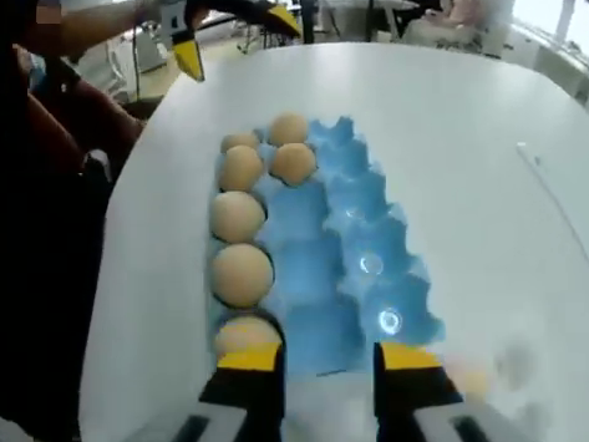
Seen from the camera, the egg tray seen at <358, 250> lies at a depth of 17 cm.
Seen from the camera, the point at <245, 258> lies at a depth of 16 cm.
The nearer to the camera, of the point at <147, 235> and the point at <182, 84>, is the point at <147, 235>.
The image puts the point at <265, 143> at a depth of 25 cm.
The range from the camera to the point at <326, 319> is 15 cm.
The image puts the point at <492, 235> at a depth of 19 cm.
